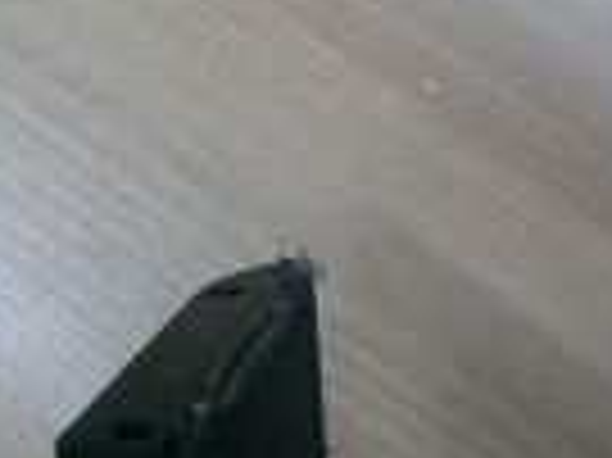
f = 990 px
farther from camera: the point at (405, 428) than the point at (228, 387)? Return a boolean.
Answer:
True
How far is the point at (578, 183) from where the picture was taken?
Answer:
Seen from the camera, the point at (578, 183) lies at a depth of 4.9 inches.
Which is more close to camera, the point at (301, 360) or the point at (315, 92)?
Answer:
In the depth comparison of the point at (301, 360) and the point at (315, 92), the closer one is the point at (301, 360).
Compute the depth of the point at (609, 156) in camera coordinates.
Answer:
From where the picture was taken, the point at (609, 156) is about 4.8 inches away.
